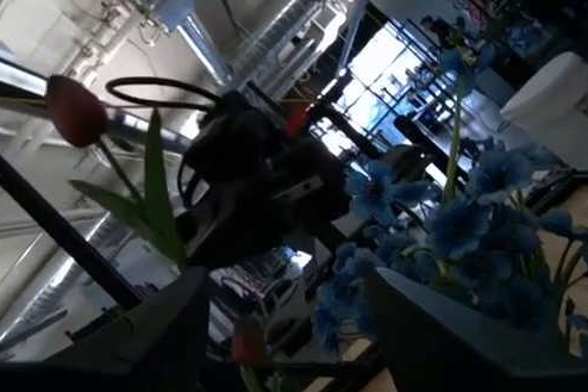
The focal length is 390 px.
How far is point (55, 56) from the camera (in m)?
2.664
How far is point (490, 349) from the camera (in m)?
0.063
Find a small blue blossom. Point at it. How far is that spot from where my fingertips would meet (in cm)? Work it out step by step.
Where the fingertips would meet: pixel (294, 282), depth ≈ 10.9 cm
Small blue blossom: pixel (458, 224), depth ≈ 21.4 cm
Ahead = object depth - fingertip depth = 21.4 - 10.9 = 10.5 cm
Right of the fingertips ≈ 10.2 cm
Down from the fingertips ≈ -1.4 cm
Distance = √(ahead² + right² + down²) = √(10.5² + 10.2² + (-1.4)²) = 14.7 cm
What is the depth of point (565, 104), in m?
2.112
